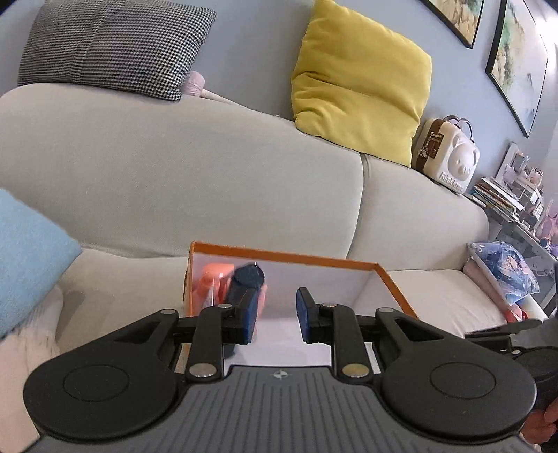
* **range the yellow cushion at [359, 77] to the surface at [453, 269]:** 32 inches.
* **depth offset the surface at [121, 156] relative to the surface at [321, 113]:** -6 inches.
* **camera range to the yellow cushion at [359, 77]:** 21 inches.
